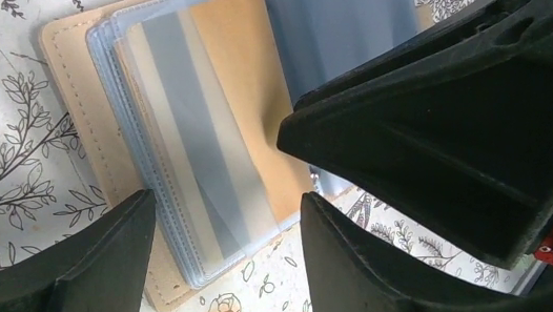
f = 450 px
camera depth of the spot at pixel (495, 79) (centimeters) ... 12
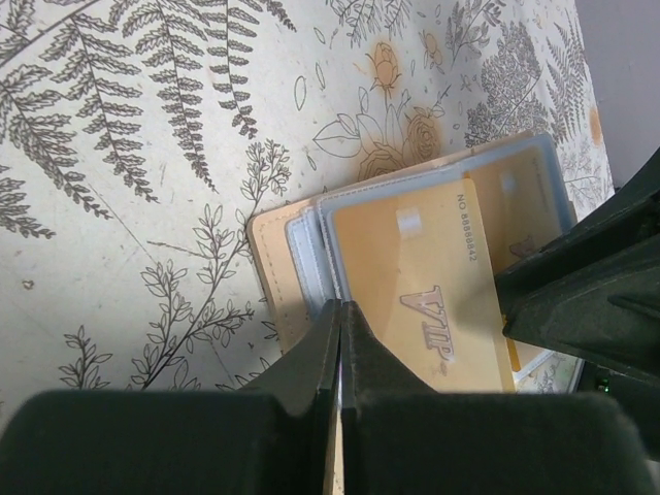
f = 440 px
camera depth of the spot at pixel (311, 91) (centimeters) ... 16
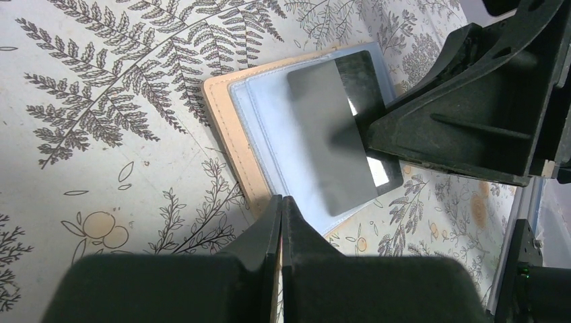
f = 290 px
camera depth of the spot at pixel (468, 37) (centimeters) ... 18
